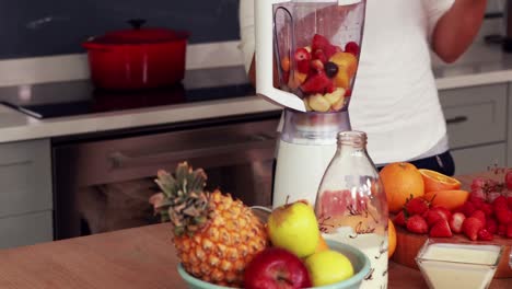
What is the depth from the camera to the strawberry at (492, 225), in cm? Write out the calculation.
Edge pixels: (491, 217), (491, 233)
True span across the view ~ 2.2 cm
Span in the image = 233 - 217 = 16 px
Focal length ~ 1220 px
Distance from the camera = focal length * true span / span in the image = 1220 * 2.2 / 16 = 167.8 cm
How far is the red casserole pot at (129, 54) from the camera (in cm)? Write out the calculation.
Edge pixels: (82, 45), (188, 37)
True span across the view ~ 25.9 cm
Span in the image = sqrt((188 - 82)**2 + (45 - 37)**2) = 106 px
Distance from the camera = focal length * true span / span in the image = 1220 * 25.9 / 106 = 298.1 cm
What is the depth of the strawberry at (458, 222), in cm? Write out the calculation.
Edge pixels: (459, 212), (453, 232)
True span across the view ~ 2.8 cm
Span in the image = sqrt((459 - 453)**2 + (232 - 212)**2) = 21 px
Distance from the camera = focal length * true span / span in the image = 1220 * 2.8 / 21 = 162.7 cm
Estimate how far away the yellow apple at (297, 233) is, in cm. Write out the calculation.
Edge pixels: (301, 200), (301, 258)
True span across the view ~ 6.4 cm
Span in the image = 258 - 200 = 58 px
Distance from the camera = focal length * true span / span in the image = 1220 * 6.4 / 58 = 134.6 cm
